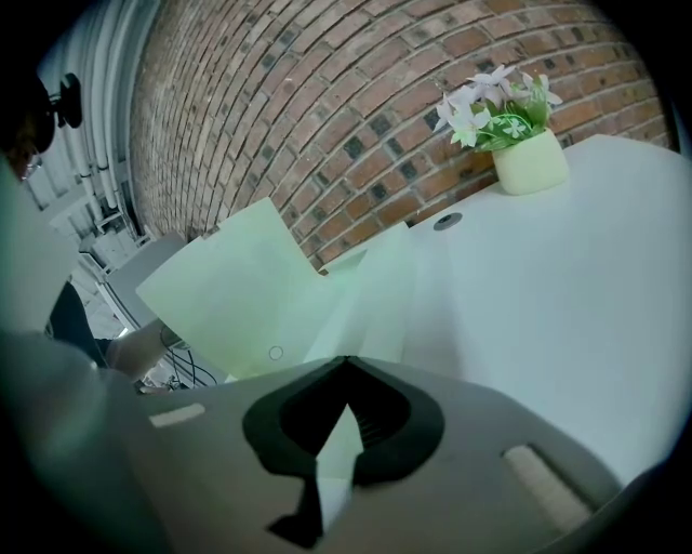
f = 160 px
Question: Tell me how far into the scene point x=324, y=213 sits, measured from the camera.
[A] 45.2 centimetres
[B] 66.5 centimetres
[C] 97.8 centimetres
[D] 143.9 centimetres
Answer: A

Question: Please give distance of point x=331, y=132 from point x=324, y=213.
[A] 34.0 centimetres
[B] 21.3 centimetres
[C] 54.4 centimetres
[D] 86.9 centimetres
Answer: B

Question: Has point x=288, y=158 got more than 16 centimetres of space between it and the camera?
[A] Yes
[B] No
Answer: A

Question: how far away is point x=343, y=148 from the camera in this shot
[A] 17.1 centimetres
[B] 32.7 centimetres
Answer: B

Question: I need the actual distance from point x=319, y=267 to point x=250, y=182, not the on-screen one.
[A] 19.1 centimetres
[B] 38.2 centimetres
Answer: B

